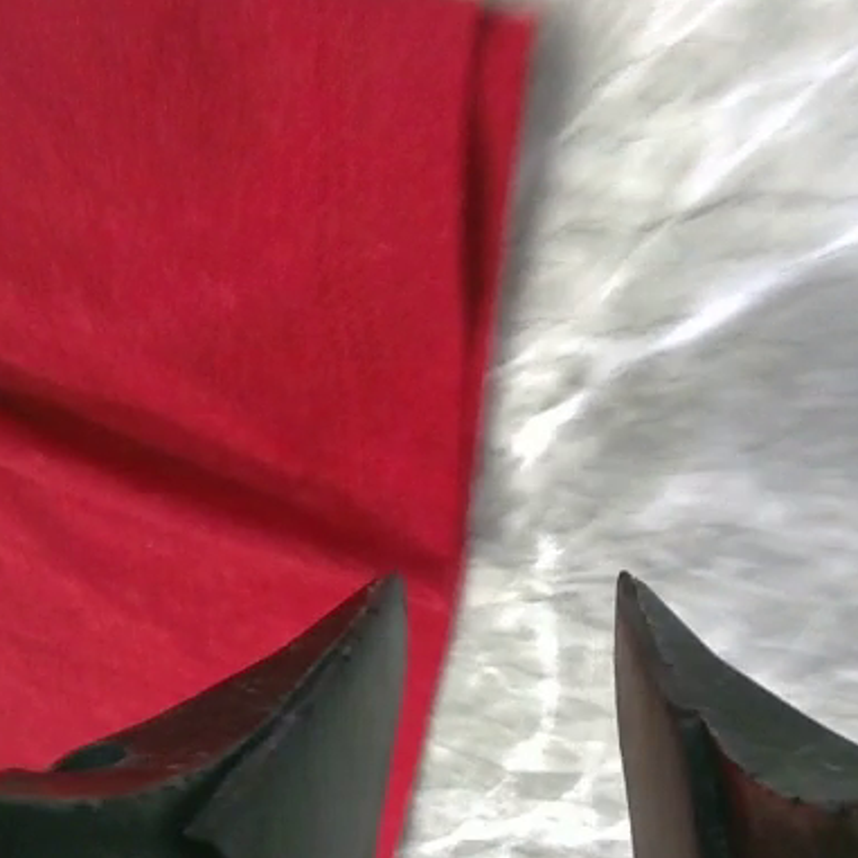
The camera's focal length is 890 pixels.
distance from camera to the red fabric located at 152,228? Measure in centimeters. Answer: 16.0 cm.
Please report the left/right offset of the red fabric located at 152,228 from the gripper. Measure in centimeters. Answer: 6.5 cm to the left.
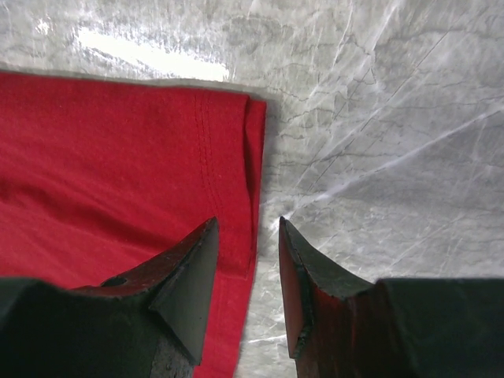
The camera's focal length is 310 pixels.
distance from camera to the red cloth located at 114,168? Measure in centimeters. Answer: 18.2 cm.
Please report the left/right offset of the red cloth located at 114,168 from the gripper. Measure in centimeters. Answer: 8.0 cm to the left.
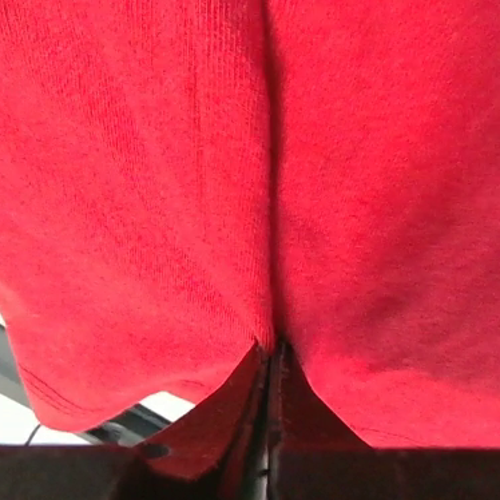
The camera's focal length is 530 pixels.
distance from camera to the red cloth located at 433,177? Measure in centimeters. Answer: 9.3 cm.
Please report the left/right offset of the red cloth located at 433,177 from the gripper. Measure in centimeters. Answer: 3.0 cm to the right.
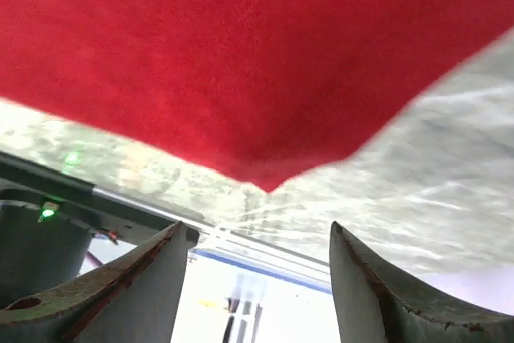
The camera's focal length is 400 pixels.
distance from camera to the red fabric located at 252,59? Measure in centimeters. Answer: 11.5 cm.
